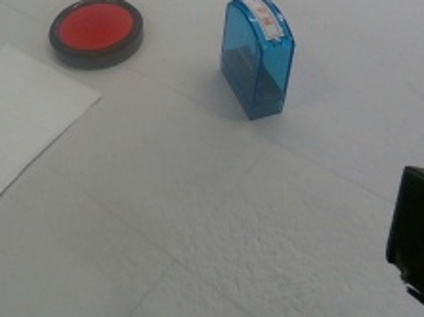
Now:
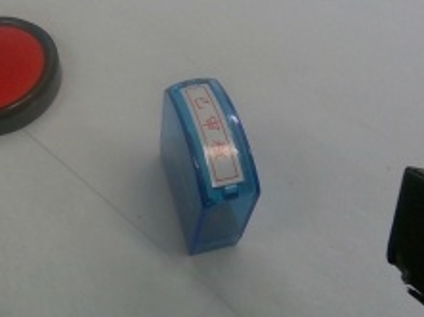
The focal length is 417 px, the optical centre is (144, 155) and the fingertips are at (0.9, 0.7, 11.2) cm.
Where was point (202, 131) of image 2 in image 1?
[255, 13]
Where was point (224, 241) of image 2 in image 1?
[273, 108]
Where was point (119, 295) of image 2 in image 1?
[204, 145]
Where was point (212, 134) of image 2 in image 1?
[262, 14]
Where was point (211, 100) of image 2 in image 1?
[259, 2]
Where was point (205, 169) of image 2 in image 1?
[260, 30]
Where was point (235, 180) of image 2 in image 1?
[279, 35]
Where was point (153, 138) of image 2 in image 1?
[215, 58]
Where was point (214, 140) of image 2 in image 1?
[264, 16]
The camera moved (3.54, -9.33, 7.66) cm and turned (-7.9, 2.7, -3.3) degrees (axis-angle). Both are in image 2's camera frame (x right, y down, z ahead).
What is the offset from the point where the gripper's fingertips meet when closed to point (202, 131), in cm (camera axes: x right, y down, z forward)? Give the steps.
Same point in image 1: (255, 13)
Lens distortion: small
Corrected for the turn = (255, 13) rotated by (7.9, -2.7, 3.3) degrees = (250, -46)
Parallax in y = -46 - 131 = -177 px
Pixels from centre = -46 - 155 = -201 px
Depth = (focal length * move down - pixels from centre * move ahead) / parallax = (417 * (-9.33) - (-201) * 7.66) / (-177) = (-3890.61 - (-1539.66)) / (-177) = -2350.95 / (-177) = 13.3 cm
Right of the camera = (x - centre x) * depth / focal length = (202 - 144) * 13.3 / 417 = 1.8 cm
Down from the camera = (y - centre y) * depth / focal length = (131 - 155) * 13.3 / 417 = -0.8 cm
Offset = (right, down, depth) - fingertips = (1.8, -0.8, 13.3) - (0.9, 0.7, 11.2) = (0.9, -1.5, 2.1) cm
Between the fingers? no
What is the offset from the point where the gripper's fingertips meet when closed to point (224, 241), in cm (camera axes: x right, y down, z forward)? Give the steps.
Same point in image 1: (273, 108)
Lens distortion: small
Corrected for the turn = (273, 108) rotated by (7.9, -2.7, 3.3) degrees = (259, 57)
Parallax in y = 57 - 241 = -184 px
Pixels from centre = 57 - 155 = -98 px
Depth = (focal length * move down - pixels from centre * move ahead) / parallax = (417 * (-9.33) - (-98) * 7.66) / (-184) = (-3890.61 - (-750.68)) / (-184) = -3139.93 / (-184) = 17.1 cm
Right of the camera = (x - centre x) * depth / focal length = (224 - 144) * 17.1 / 417 = 3.3 cm
Down from the camera = (y - centre y) * depth / focal length = (241 - 155) * 17.1 / 417 = 3.5 cm
Offset = (right, down, depth) - fingertips = (3.3, 3.5, 17.1) - (0.9, 0.7, 11.2) = (2.4, 2.8, 5.9) cm
Between the fingers? no
